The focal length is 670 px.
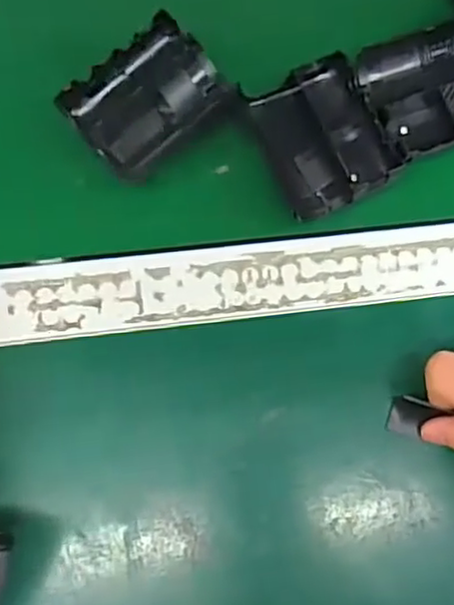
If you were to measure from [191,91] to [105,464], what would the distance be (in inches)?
8.09

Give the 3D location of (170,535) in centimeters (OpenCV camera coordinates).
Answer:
(-2.9, 11.9, 33.7)

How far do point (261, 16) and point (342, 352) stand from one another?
0.632 m

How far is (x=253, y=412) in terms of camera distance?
0.361 m

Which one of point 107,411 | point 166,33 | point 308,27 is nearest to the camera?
point 107,411

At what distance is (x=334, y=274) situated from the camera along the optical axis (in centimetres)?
37.2

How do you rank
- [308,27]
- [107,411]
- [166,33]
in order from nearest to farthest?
[107,411] → [166,33] → [308,27]

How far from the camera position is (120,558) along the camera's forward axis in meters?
0.335

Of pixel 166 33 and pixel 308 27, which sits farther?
pixel 308 27

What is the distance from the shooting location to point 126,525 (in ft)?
1.111

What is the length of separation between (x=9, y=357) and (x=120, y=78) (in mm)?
163

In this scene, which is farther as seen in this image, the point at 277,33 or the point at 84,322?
the point at 277,33

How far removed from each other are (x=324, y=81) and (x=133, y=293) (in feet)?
0.522

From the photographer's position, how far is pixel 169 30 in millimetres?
391

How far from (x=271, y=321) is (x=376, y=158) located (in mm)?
109

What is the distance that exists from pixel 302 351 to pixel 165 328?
75mm

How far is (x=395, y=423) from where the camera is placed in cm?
34.9

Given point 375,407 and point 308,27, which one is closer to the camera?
point 375,407

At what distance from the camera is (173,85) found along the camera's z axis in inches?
14.97

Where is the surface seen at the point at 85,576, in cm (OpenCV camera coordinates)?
(-7.0, 13.7, 33.2)

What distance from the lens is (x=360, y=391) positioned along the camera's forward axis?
14.16 inches

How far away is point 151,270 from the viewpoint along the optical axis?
373mm

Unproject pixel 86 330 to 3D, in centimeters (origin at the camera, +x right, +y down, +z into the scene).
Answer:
(-7.3, 1.6, 36.5)
